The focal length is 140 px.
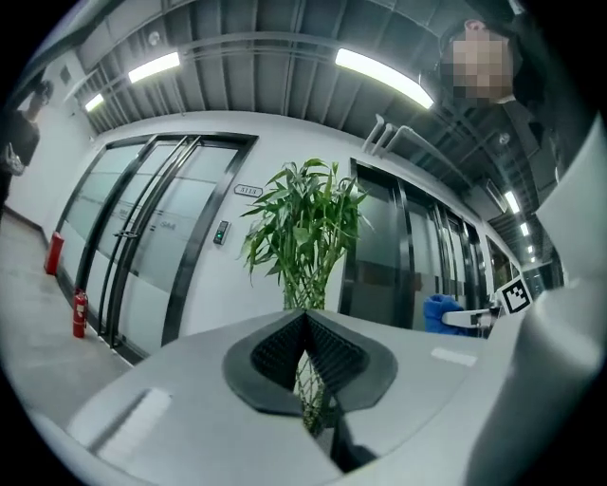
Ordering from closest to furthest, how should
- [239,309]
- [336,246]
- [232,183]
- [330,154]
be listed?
[336,246], [239,309], [232,183], [330,154]

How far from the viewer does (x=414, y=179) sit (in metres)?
1.707

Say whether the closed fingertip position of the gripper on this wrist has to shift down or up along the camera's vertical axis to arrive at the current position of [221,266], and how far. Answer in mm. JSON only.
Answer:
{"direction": "down", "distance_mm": 134}

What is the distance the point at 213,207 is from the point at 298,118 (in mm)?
1817

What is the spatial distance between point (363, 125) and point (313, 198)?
6.551 ft

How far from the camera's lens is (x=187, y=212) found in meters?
1.099

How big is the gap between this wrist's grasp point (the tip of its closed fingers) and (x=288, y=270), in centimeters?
51.3

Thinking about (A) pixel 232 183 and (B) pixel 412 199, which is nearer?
(A) pixel 232 183

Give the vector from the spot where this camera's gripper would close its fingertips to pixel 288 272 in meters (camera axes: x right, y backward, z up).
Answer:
(-0.067, -0.500, -0.087)

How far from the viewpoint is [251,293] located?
3.065 ft

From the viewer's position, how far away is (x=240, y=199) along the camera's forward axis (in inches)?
45.49

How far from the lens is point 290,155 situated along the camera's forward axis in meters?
1.417

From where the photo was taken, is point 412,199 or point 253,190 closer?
point 253,190

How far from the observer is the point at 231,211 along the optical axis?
1.110 meters

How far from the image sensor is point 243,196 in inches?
46.07

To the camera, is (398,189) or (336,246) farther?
(398,189)

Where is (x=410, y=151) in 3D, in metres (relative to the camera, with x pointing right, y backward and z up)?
(1.731, -1.751, 1.437)

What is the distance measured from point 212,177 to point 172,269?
0.955 m

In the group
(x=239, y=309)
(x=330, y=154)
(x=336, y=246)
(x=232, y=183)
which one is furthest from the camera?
(x=330, y=154)

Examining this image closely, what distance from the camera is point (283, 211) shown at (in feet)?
1.854

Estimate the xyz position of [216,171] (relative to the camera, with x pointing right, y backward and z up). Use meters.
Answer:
(-0.892, -1.276, 0.724)

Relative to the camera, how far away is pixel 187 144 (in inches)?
51.38

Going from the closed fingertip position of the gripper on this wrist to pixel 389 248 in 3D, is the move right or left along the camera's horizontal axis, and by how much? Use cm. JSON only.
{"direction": "right", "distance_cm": 86.9}

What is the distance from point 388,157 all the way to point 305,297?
2.268 meters

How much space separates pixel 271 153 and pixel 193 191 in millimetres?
906

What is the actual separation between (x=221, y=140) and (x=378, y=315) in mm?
2543

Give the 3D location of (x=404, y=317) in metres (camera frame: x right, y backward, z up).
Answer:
(0.951, -1.071, -0.717)
